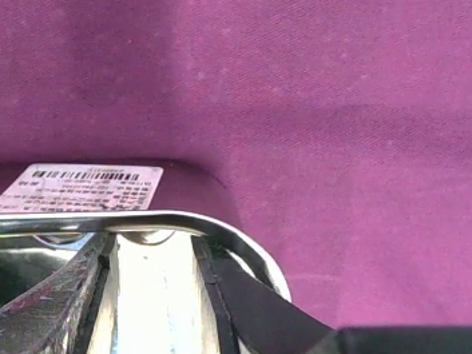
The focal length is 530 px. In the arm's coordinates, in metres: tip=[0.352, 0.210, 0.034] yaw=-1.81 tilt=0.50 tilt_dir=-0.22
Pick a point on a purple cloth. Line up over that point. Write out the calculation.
Purple cloth: at (348, 28)
Where the gripper would land: (156, 216)
Error right in the image ≈ 0.051 m
Error up in the image ≈ 0.057 m
Image right, in the arm's axes = (cos(yaw), sin(yaw)) = (cos(-1.81), sin(-1.81)) = (-0.237, -0.972)
Image up, in the arm's axes = (-sin(yaw), cos(yaw)) = (0.972, -0.237)
Move = error right · image right + error up · image up = 0.051 · (-0.237, -0.972) + 0.057 · (0.972, -0.237) = (0.043, -0.063) m
Goal = tip + move = (0.352, 0.210) + (0.043, -0.063) = (0.395, 0.147) m
Distance to move = √(0.043² + (-0.063)²) = 0.076 m
Lined up already (within 0.02 m)? 0.076 ≥ 0.02, so no
